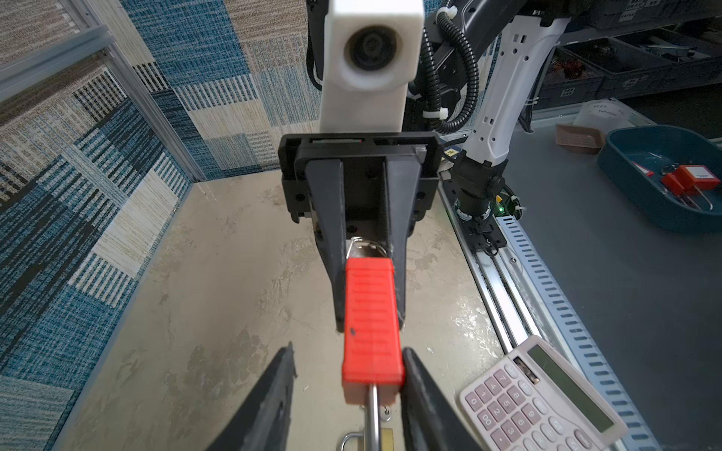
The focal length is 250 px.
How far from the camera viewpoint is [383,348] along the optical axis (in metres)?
0.086

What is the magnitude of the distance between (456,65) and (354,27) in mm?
189

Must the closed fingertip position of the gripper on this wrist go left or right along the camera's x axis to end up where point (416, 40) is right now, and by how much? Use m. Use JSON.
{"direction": "right", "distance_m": 0.028}

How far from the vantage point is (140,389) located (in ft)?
1.411

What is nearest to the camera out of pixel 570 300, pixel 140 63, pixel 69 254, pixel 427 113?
pixel 427 113

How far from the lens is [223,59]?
0.615 meters

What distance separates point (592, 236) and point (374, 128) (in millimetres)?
568

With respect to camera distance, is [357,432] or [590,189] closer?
[357,432]

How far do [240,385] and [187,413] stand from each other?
0.084 m

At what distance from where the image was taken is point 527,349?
361 millimetres

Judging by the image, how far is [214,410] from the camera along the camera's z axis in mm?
396

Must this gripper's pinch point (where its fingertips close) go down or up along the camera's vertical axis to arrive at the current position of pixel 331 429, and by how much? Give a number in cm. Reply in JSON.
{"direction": "down", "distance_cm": 23.2}

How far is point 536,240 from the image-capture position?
500mm

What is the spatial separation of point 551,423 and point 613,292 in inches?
9.75

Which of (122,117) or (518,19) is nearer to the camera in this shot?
(518,19)

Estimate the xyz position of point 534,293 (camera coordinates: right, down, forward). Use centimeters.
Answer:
(32.6, 12.3, 43.8)

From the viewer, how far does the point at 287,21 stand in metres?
0.566

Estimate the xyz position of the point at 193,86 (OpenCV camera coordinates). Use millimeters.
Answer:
(-396, -318, 657)

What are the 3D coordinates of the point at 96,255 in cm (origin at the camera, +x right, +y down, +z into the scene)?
(-51.8, 7.4, 52.4)

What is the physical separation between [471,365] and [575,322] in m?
0.182

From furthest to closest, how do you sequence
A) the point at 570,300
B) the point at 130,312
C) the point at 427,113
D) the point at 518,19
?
the point at 130,312, the point at 570,300, the point at 518,19, the point at 427,113

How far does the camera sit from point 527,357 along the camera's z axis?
0.357 meters

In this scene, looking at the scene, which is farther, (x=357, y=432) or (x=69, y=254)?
(x=69, y=254)

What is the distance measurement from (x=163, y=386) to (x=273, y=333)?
19.2 centimetres

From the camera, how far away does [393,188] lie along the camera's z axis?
0.133 m

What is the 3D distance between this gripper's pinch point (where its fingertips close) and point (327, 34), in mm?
119

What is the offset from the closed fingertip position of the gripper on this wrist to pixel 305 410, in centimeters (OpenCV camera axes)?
(-6.0, 21.9, 28.5)
